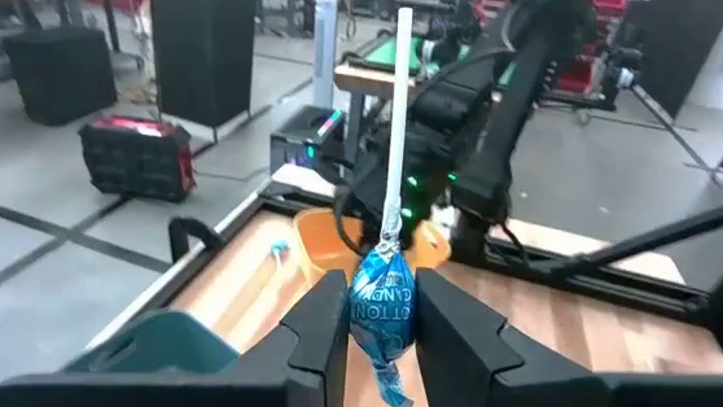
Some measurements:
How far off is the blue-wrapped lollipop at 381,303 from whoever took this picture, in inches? about 3.8 in
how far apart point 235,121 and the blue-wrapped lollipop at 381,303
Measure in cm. about 353.2 cm
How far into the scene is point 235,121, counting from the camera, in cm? about 340.1 cm
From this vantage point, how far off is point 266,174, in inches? about 105.7 in
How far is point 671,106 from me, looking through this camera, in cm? about 400.9 cm
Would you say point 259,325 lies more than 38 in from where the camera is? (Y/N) N
